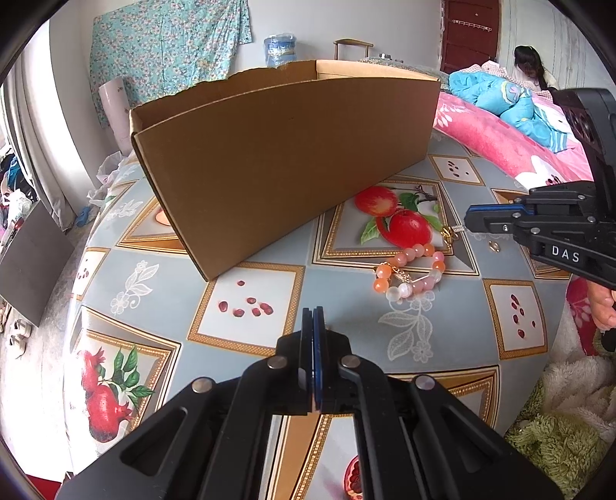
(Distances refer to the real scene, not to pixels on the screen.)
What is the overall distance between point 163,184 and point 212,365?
0.104 metres

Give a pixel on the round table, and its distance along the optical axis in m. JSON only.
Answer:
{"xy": [262, 292], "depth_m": 0.154}

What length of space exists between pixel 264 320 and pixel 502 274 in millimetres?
192

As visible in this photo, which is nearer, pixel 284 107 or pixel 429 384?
pixel 429 384

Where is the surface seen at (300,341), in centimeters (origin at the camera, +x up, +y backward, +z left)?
(-3.3, -9.2, 0.3)

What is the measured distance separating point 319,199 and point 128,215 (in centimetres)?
23.2

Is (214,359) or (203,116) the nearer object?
(203,116)

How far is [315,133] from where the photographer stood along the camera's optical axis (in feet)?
0.444

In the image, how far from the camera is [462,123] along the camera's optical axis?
1.132ft

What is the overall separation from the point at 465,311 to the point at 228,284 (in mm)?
168

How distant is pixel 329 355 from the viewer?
84mm

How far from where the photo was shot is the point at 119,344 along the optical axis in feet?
0.414

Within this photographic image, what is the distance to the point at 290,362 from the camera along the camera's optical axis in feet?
0.262

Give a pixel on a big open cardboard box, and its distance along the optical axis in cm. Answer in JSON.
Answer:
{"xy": [285, 154], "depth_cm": 13.3}

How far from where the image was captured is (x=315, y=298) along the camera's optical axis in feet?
0.492

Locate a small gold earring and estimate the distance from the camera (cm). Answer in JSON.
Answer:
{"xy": [449, 233], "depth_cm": 18.1}

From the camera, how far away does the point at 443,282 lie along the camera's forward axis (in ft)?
0.496

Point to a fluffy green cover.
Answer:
(558, 442)

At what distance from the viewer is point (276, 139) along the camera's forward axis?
12.1cm

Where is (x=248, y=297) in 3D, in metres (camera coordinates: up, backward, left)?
(-0.026, -0.152, 0.040)

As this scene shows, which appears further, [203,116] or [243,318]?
[243,318]
